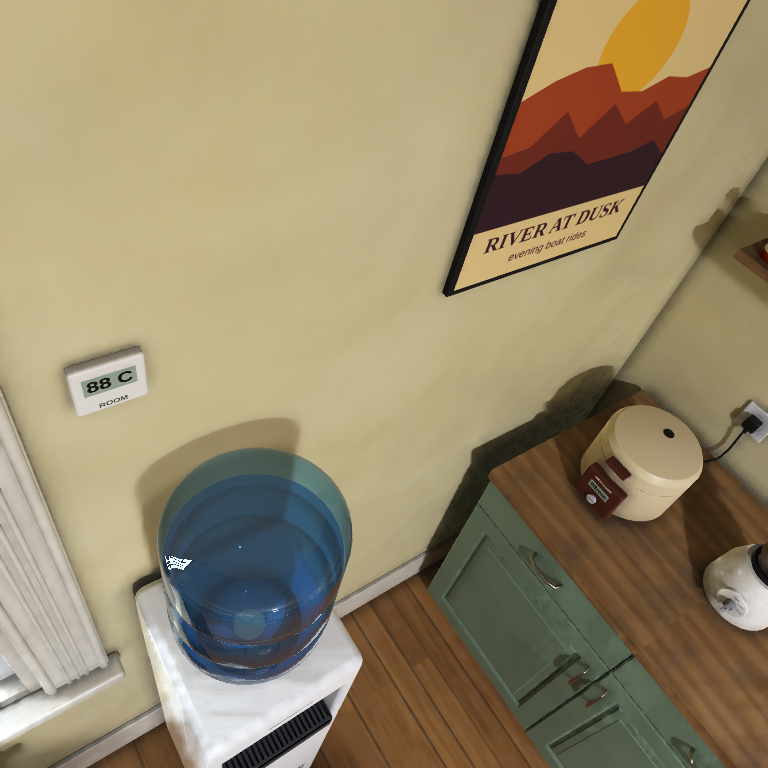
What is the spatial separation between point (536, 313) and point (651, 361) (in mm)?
721

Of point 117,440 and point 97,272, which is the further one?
point 117,440

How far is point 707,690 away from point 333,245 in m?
1.250

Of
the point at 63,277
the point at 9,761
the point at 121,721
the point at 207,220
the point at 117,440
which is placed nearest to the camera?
the point at 63,277

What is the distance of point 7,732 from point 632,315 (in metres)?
1.697

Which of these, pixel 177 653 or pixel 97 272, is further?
pixel 177 653

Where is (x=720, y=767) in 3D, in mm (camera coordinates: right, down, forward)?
(706, 805, 1375)

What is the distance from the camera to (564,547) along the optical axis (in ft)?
5.127

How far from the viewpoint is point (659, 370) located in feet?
6.295

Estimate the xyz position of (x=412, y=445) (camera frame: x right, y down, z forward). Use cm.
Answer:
(6.6, 14.3, 152.3)

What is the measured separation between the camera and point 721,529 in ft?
5.527

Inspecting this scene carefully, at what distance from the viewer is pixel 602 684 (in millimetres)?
1615

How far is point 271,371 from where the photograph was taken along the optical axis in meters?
0.993

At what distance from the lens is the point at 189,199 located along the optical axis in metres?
0.687

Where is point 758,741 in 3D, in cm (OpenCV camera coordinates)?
(77.2, 73.7, 135.1)

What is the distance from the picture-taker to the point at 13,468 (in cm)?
79.3

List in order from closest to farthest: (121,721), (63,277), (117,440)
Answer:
(63,277), (117,440), (121,721)

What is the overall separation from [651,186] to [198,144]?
3.104 feet

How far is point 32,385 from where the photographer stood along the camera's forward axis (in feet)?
2.452

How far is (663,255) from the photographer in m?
1.560

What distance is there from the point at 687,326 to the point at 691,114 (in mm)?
772

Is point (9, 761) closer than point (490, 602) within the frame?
Yes

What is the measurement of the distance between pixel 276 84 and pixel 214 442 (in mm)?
579
